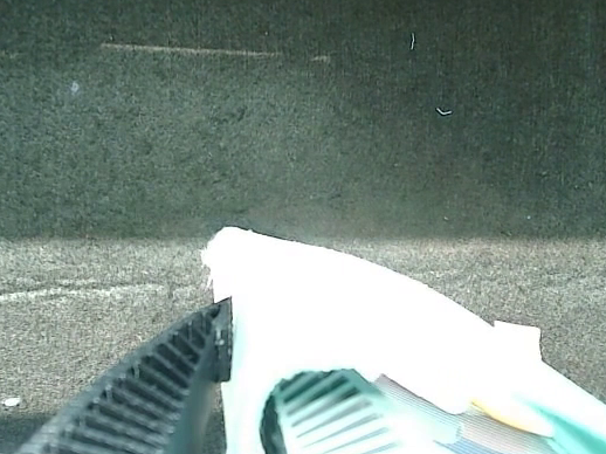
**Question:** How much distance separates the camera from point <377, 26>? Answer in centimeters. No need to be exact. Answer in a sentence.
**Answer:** From where the picture was taken, point <377, 26> is about 21 centimeters away.

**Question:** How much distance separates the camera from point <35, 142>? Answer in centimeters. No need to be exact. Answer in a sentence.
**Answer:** From where the picture was taken, point <35, 142> is about 20 centimeters away.

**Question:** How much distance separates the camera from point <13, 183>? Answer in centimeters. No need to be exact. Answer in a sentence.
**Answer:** From where the picture was taken, point <13, 183> is about 20 centimeters away.

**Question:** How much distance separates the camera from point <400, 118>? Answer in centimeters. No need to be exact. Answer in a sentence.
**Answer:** From where the picture was taken, point <400, 118> is about 22 centimeters away.

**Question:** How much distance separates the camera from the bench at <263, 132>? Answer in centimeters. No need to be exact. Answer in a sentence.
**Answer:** From where the picture was taken, the bench at <263, 132> is about 21 centimeters away.

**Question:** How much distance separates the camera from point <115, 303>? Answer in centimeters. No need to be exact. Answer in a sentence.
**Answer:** From where the picture was taken, point <115, 303> is about 22 centimeters away.

